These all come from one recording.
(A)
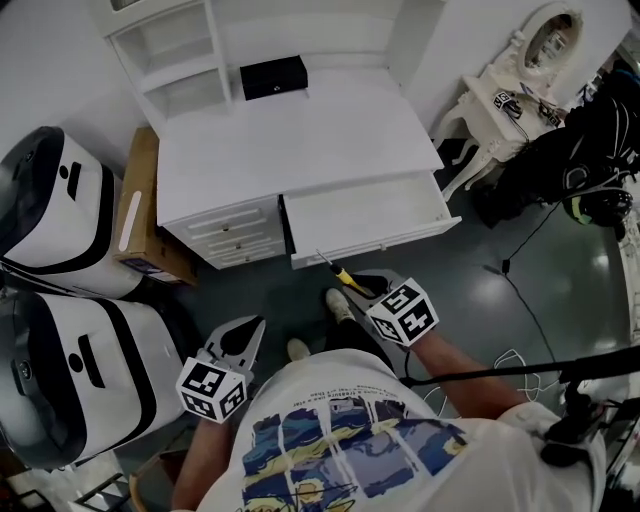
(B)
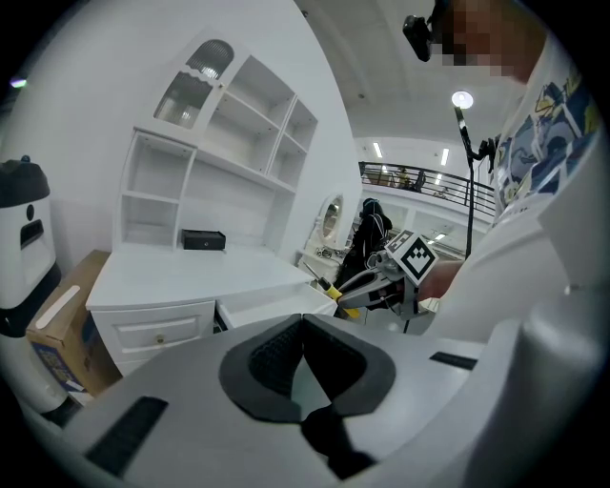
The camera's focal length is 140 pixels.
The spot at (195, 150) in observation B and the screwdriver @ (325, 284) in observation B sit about seventy-three centimetres from each other.
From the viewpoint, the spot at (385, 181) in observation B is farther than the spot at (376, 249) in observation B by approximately two hundred ninety-four centimetres.
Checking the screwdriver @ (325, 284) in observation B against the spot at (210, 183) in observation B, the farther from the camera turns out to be the spot at (210, 183) in observation B.
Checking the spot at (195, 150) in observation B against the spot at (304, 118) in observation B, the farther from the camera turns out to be the spot at (304, 118) in observation B.
